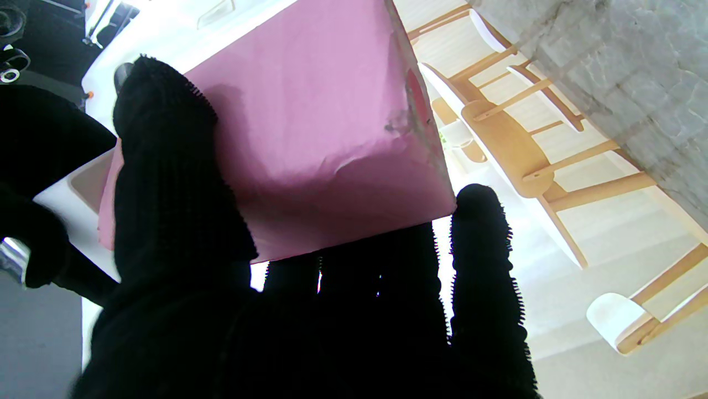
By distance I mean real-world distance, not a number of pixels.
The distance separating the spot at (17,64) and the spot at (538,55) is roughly 53 centimeters.
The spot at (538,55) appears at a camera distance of 42 centimeters.
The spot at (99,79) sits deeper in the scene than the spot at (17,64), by 84 centimeters.
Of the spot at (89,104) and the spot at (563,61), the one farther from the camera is the spot at (89,104).
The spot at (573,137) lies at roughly 39 centimeters from the camera.
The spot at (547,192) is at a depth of 37 centimeters.
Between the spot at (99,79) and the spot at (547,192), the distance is 132 centimeters.
